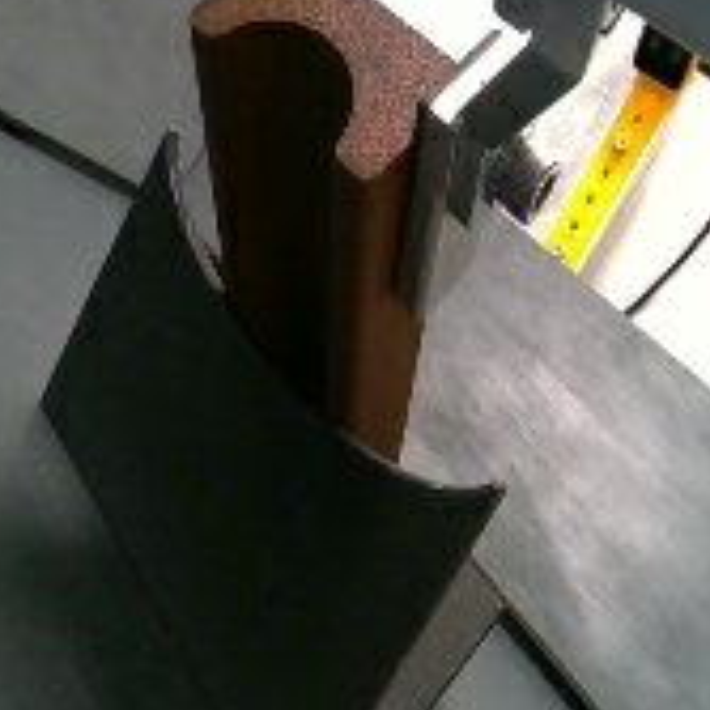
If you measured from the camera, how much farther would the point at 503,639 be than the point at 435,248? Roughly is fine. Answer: About 22 cm
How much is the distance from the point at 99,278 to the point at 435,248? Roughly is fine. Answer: About 12 cm
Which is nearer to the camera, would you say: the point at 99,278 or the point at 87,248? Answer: The point at 99,278
